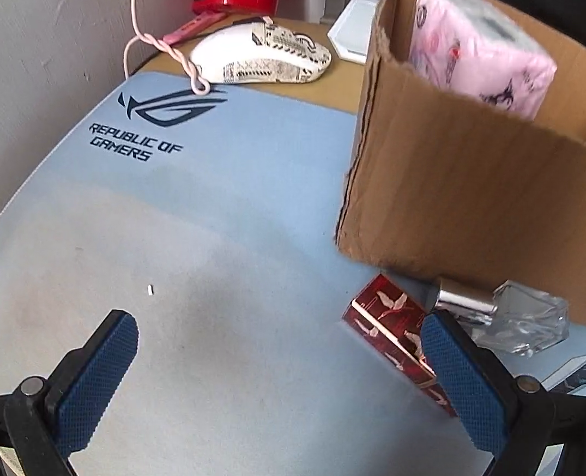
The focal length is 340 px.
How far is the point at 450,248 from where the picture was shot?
126 mm

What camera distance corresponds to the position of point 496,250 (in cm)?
11.6

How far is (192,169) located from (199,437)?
14.8 cm

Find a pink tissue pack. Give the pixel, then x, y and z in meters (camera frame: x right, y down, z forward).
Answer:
[476, 49], at (0.062, -0.061, 0.086)

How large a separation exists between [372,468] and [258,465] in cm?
4.7

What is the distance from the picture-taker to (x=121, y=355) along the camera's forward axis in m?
0.09

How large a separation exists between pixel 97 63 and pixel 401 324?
32.4cm

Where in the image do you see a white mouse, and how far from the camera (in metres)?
(263, 55), 0.225 metres

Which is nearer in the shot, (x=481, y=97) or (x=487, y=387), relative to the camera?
(x=487, y=387)

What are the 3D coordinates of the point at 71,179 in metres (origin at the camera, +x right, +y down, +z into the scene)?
(-0.149, -0.038, 0.189)

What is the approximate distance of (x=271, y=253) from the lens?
0.548 ft

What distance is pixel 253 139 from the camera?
0.688ft

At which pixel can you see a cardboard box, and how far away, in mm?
(503, 208), 97 mm

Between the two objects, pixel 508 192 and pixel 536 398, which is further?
pixel 508 192

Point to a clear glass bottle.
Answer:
[519, 317]

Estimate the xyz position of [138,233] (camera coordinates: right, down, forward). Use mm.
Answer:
(-84, -1, 169)

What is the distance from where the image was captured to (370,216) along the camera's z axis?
0.430 ft

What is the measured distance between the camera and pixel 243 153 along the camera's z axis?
0.665 feet

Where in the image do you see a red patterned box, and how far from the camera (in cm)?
(388,327), 12.7 cm

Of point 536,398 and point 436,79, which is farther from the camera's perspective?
point 436,79

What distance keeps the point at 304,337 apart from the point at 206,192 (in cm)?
9.7

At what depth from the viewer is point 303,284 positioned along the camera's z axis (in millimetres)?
159
